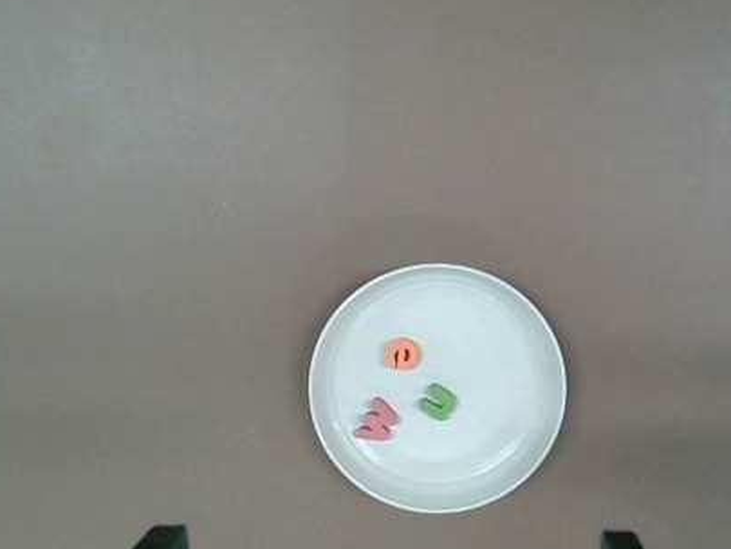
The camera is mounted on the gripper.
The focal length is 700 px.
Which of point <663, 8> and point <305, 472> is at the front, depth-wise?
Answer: Point <663, 8>.
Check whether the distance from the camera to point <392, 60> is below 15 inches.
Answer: No.
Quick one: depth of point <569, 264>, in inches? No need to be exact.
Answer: 21 inches.
